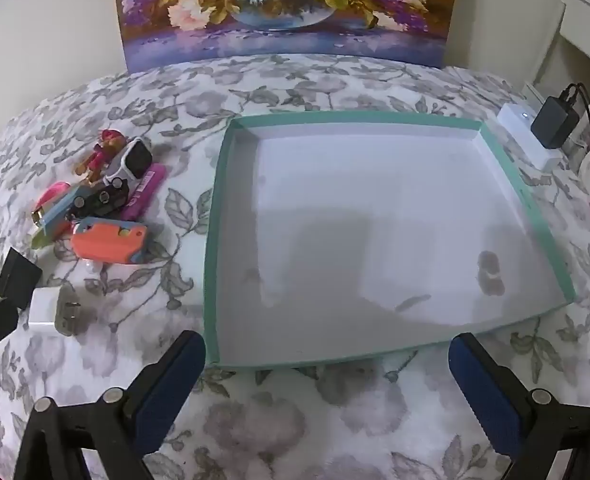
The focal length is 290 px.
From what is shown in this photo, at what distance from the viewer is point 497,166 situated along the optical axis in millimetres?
265

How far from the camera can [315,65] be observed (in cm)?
40.0

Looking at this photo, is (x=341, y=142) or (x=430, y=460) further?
(x=341, y=142)

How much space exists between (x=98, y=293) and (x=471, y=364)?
271 millimetres

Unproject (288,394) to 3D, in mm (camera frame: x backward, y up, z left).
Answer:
(-175, -102, 6)

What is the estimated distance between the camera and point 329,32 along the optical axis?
0.396 metres

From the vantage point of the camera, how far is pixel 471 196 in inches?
10.08

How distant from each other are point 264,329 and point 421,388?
118mm

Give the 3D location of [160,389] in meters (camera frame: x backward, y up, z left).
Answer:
(-0.073, -0.043, 0.041)

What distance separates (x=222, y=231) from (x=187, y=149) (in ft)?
0.418

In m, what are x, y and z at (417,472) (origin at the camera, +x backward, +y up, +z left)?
(-0.138, -0.156, -0.077)

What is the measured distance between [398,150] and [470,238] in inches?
4.79

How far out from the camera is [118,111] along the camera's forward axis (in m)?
0.370

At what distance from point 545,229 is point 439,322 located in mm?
148

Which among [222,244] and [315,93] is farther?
[315,93]

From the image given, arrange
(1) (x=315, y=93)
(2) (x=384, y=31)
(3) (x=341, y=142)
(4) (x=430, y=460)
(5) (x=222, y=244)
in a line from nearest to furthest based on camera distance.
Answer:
(4) (x=430, y=460)
(5) (x=222, y=244)
(3) (x=341, y=142)
(1) (x=315, y=93)
(2) (x=384, y=31)

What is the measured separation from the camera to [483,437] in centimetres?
14.4

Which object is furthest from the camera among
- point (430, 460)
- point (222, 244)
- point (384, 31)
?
point (384, 31)

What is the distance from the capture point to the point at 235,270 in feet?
0.728

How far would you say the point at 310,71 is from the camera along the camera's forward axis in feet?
1.272

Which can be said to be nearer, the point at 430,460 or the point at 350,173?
the point at 430,460

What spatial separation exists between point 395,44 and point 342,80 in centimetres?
14.7

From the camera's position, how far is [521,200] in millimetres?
234
